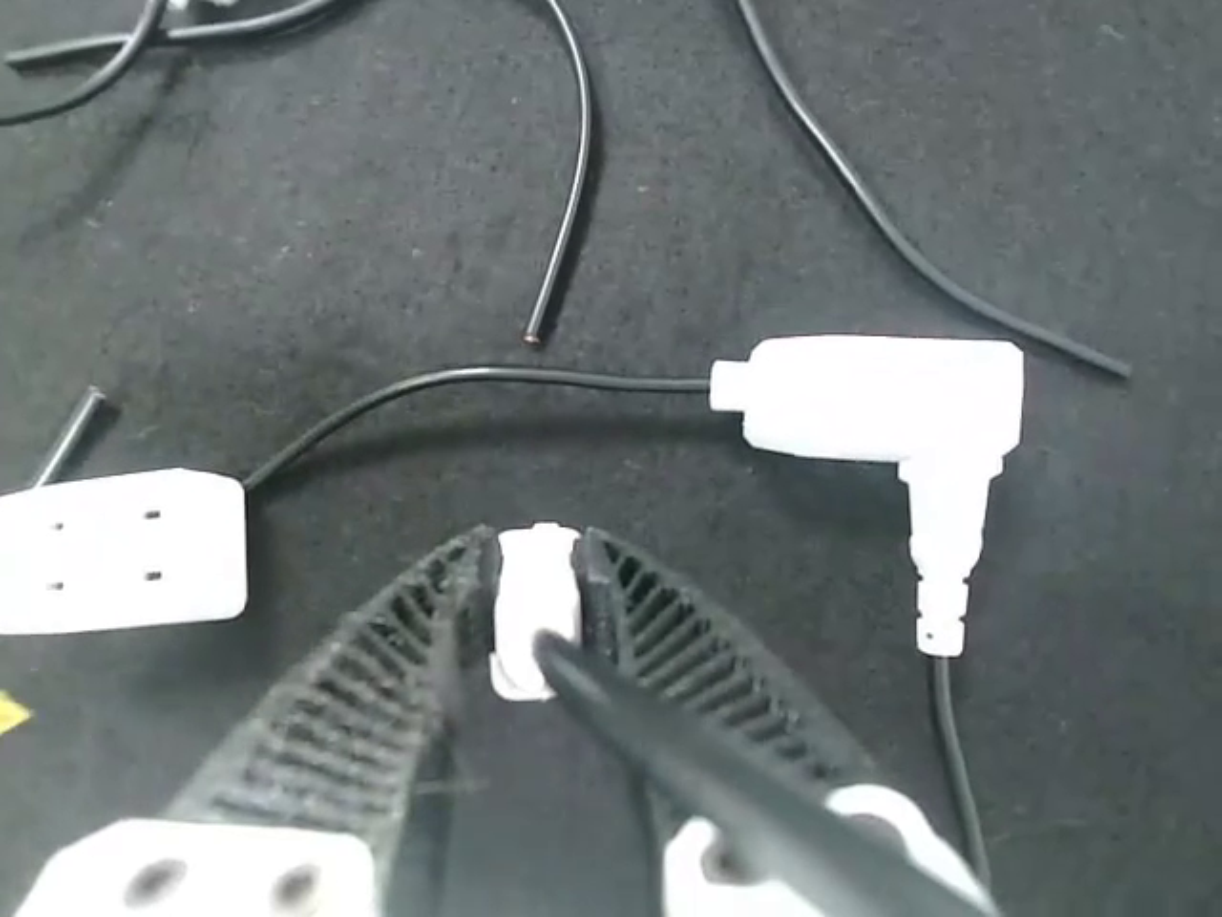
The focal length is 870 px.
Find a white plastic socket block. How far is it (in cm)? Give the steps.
Pixel: (128, 549)
Edges: (114, 476), (127, 626)
Apparent span = sqrt((127 - 114)**2 + (626 - 476)**2) = 151 px
Real span ~ 2.9 cm
Distance from the camera = focal length * real span / apparent span = 870 * 2.9 / 151 = 16.7 cm
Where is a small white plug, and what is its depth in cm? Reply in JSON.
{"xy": [927, 405], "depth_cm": 16.0}
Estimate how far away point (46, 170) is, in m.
0.214
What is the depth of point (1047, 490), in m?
0.179
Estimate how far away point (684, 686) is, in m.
0.099
